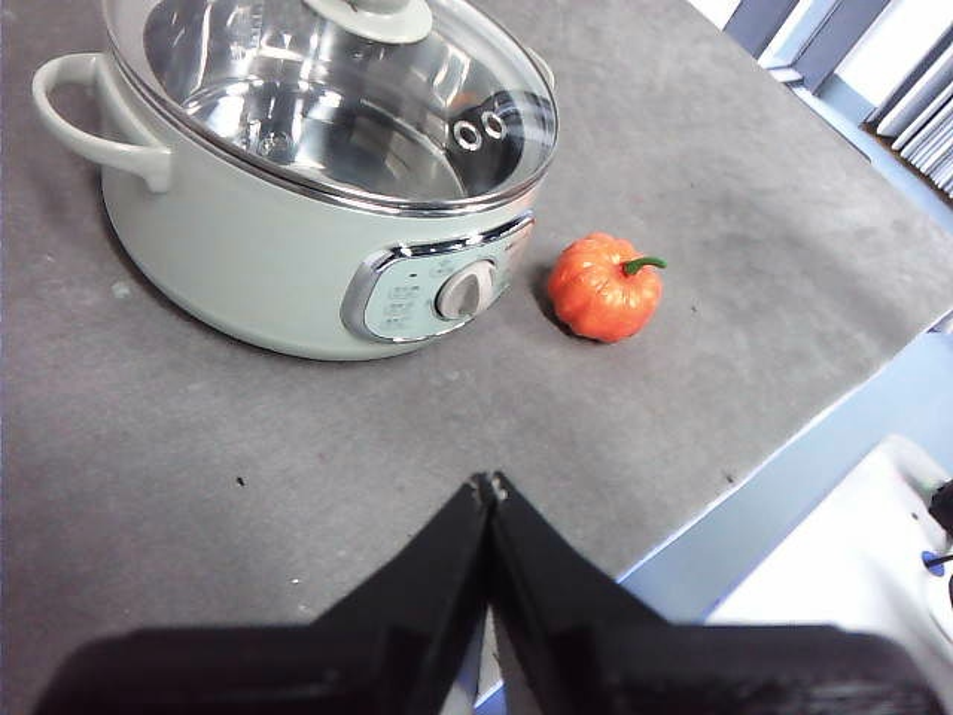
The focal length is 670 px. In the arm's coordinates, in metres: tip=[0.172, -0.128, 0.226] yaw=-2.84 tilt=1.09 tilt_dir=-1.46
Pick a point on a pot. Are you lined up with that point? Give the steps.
Pot: pixel (285, 240)
Spot straight below the gripper: below the picture
Offset right in the picture: about -0.059 m
Offset up in the picture: about 0.180 m
Picture right, in the arm's axes = (cos(yaw), sin(yaw)) = (cos(-2.84), sin(-2.84)) = (-0.955, -0.297)
Picture up, in the arm's axes = (-sin(yaw), cos(yaw)) = (0.297, -0.955)
Move = offset right * picture right + offset up * picture up = -0.059 * (-0.955, -0.297) + 0.180 * (0.297, -0.955) = (0.110, -0.154) m
Target = tip + move = (0.172, -0.128) + (0.110, -0.154) = (0.282, -0.282) m
Length of the move = sqrt(0.110^2 + (-0.154)^2) = 0.189 m
Lined up (within 0.02 m)? 0.189 >= 0.02, so no
